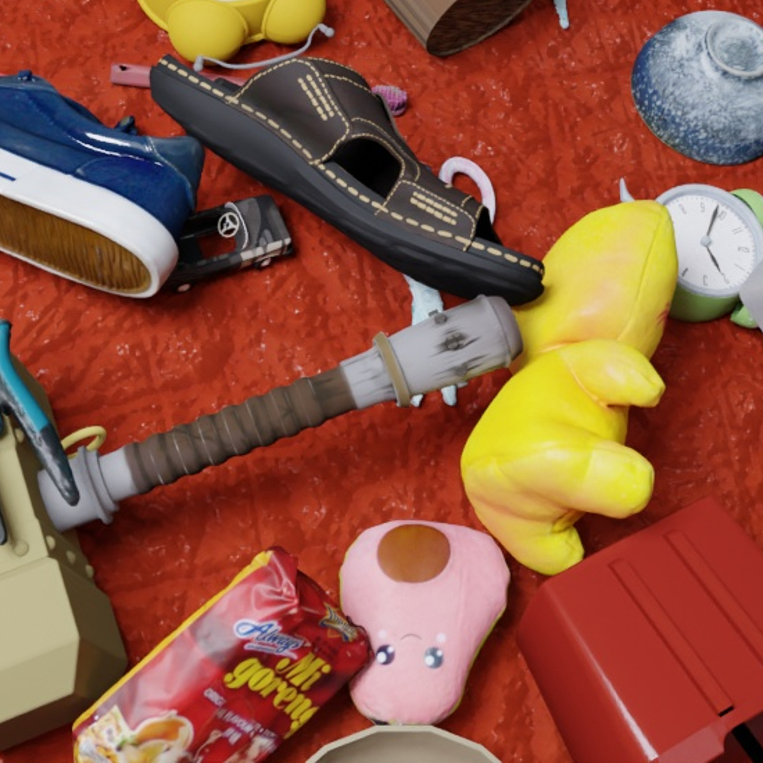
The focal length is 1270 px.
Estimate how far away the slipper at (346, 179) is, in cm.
71.0
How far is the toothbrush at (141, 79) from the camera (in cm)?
81.8
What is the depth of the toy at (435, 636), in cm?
66.1
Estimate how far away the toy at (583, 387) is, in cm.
69.5
